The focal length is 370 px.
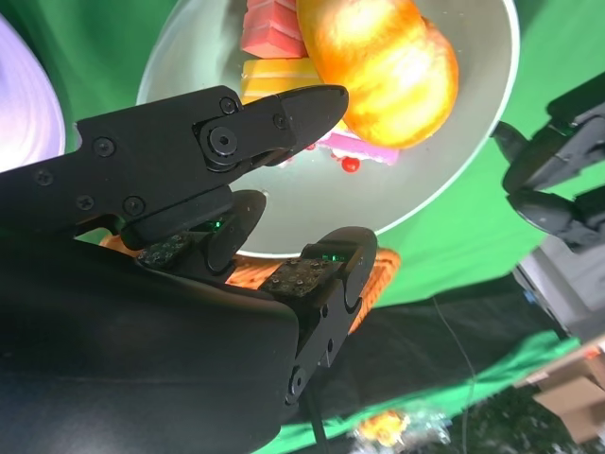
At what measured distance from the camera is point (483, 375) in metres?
0.979

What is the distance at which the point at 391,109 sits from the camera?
17.4 centimetres

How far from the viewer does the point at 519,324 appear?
1.067 m

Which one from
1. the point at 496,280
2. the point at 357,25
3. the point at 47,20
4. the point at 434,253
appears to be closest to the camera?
the point at 357,25

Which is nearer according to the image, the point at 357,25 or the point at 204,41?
the point at 357,25

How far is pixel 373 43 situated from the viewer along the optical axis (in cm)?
15.8

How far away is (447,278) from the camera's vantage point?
0.614 meters

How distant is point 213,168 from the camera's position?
0.081 m

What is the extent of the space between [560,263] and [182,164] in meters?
2.322

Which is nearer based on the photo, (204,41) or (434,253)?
(204,41)

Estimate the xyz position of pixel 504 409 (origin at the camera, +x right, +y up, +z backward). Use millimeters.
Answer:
(2066, -1908, -3797)

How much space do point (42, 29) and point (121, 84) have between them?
0.045 meters

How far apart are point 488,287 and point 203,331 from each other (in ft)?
4.077

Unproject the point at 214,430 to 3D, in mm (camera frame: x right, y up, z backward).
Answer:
(-16, -35, -63)

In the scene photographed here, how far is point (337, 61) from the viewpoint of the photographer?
0.533 ft

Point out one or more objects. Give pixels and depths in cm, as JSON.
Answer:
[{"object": "bread", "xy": [388, 61], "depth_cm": 16.2}]

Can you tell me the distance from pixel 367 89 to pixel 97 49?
0.513 feet

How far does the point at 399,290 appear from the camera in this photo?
599mm
